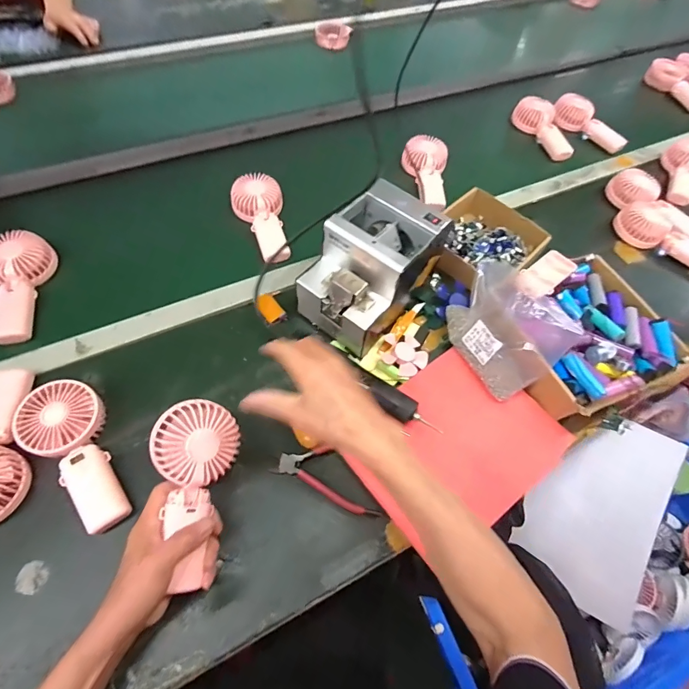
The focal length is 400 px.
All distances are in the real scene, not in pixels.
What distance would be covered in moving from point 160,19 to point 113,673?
1415mm

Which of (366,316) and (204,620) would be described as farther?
(366,316)

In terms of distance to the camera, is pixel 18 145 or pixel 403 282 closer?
pixel 403 282

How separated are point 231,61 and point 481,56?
0.793 m

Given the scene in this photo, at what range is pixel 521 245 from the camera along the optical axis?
0.678 m

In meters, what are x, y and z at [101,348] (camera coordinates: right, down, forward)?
(-0.338, 0.005, 0.555)

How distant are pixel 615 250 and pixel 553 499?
1.549 ft

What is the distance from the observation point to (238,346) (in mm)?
570

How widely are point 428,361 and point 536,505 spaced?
40.9 centimetres

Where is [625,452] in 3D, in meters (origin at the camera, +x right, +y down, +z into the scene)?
(0.482, 0.185, 0.686)

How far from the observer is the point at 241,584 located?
43.5cm

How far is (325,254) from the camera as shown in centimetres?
55.9

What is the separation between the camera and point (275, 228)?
678 mm

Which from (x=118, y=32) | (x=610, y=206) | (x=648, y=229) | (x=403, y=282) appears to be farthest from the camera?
(x=118, y=32)

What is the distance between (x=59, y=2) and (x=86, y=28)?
0.142 meters

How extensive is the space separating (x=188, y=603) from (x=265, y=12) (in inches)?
54.94

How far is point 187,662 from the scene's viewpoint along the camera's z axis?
0.390 meters

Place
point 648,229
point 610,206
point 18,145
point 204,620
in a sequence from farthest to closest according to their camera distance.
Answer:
point 18,145 > point 610,206 > point 648,229 > point 204,620

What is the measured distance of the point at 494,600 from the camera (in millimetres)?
327

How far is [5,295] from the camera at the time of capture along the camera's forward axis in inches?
21.95

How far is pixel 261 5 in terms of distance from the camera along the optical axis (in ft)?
3.703

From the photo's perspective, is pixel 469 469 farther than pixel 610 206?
No

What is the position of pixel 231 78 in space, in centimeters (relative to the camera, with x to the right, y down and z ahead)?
(-29.7, -69.7, 104.9)
